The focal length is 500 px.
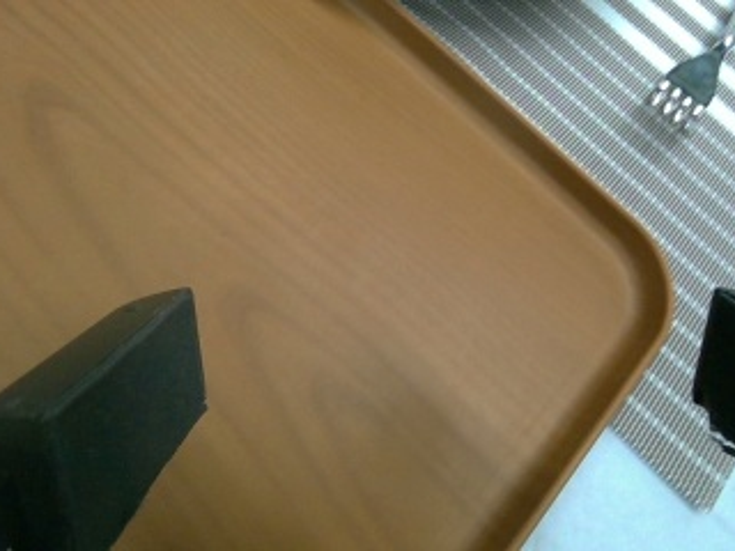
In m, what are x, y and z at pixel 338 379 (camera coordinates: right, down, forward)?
(-0.009, 0.033, 0.157)

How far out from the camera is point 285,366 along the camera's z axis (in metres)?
0.156

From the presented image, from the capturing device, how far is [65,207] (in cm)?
16.4

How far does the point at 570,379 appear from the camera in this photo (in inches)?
6.54

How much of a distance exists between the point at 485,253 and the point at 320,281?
0.060 meters

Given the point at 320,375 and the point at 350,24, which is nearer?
the point at 320,375

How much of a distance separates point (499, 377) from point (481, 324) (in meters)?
0.019

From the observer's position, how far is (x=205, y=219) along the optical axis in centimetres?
16.8

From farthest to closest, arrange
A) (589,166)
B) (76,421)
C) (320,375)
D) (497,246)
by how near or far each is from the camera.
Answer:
(589,166) > (497,246) > (320,375) > (76,421)

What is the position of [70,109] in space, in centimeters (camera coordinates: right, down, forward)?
(-10.0, -5.6, 17.5)

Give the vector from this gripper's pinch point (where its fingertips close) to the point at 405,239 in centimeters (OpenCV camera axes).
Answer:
(-0.3, -1.9, 6.3)

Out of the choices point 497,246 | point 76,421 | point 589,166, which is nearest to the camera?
point 76,421

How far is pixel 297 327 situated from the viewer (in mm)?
161

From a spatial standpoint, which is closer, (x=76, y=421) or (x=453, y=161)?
(x=76, y=421)

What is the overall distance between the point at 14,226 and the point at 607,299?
198mm

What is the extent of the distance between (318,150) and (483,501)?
130 mm

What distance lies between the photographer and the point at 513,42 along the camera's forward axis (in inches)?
8.38

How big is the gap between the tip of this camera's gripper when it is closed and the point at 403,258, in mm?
62

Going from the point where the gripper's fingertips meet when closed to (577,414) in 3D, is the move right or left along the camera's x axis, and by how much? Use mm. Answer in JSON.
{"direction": "right", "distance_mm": 53}

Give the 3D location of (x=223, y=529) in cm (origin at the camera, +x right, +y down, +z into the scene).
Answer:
(-3.9, 7.0, 14.0)

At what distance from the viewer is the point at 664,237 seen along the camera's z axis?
0.633 feet

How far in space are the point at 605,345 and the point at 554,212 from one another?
0.053 m

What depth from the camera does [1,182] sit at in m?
0.164

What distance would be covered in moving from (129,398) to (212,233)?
0.102m

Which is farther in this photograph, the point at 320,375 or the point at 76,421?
the point at 320,375

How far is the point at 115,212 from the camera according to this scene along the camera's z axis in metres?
0.165

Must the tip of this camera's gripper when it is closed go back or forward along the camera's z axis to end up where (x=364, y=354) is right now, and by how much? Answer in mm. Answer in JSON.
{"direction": "forward", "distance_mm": 49}
